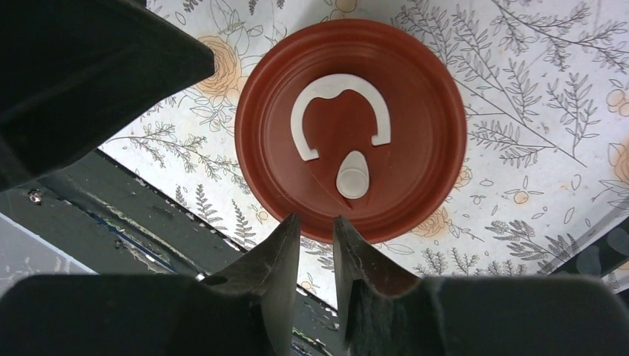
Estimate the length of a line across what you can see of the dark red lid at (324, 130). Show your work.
Actual span ≈ 11.3 cm
Edges: (234, 130), (466, 130)
Span in the image = 466 − 234 = 232 px
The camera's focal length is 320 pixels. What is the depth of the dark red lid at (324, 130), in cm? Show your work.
Distance from the camera = focal length × actual span / span in the image = 320 × 11.3 / 232 = 15.6 cm
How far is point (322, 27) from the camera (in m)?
0.14
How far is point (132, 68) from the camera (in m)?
0.11
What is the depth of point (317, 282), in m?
0.27
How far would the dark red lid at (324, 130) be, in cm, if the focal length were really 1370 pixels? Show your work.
Distance from the camera = focal length × actual span / span in the image = 1370 × 11.3 / 232 = 66.7 cm
